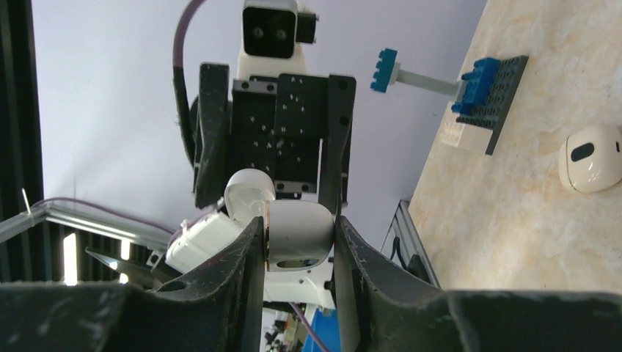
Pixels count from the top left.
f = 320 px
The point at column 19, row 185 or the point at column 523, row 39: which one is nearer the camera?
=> point at column 523, row 39
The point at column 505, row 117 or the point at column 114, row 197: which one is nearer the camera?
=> point at column 505, row 117
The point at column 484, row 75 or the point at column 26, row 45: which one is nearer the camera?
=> point at column 484, row 75
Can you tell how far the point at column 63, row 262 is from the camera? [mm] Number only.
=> 2393
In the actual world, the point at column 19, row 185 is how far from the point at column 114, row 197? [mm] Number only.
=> 1466
